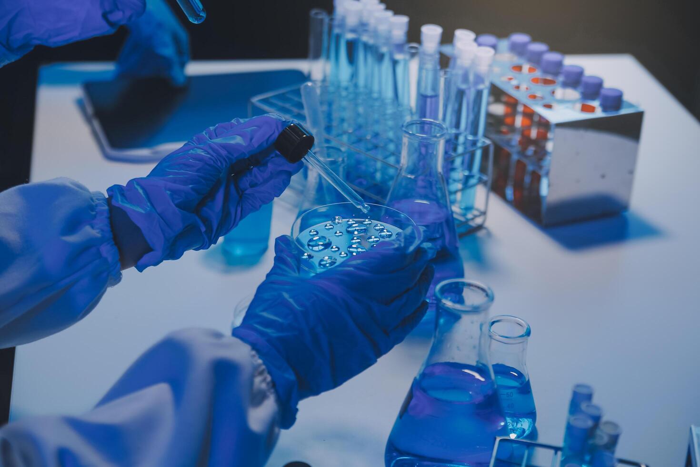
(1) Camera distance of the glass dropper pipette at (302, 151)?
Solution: 0.814 meters
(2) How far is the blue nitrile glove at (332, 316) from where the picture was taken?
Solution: 0.710 meters
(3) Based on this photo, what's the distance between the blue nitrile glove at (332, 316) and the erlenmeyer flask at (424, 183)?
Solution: 0.207 meters
